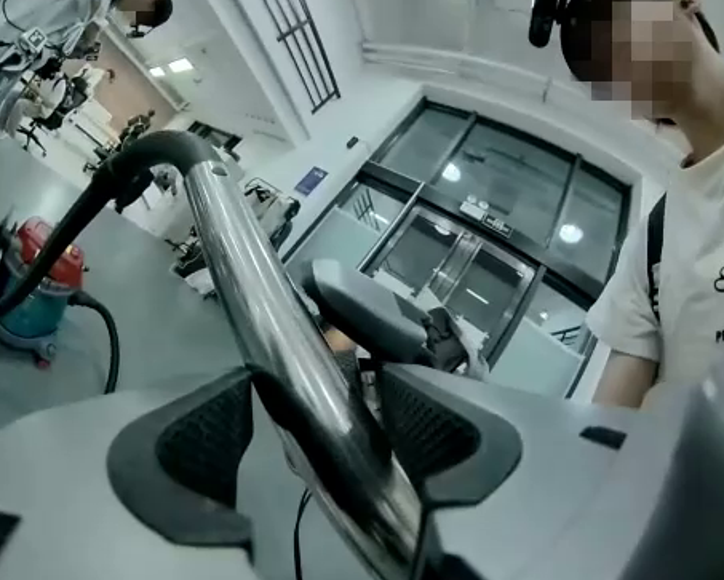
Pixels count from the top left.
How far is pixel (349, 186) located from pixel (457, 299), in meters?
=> 2.07 metres.
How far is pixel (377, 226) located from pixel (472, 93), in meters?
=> 2.58 metres.
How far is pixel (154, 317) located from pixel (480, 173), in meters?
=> 3.93 metres.
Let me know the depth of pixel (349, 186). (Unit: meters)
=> 3.22 metres.
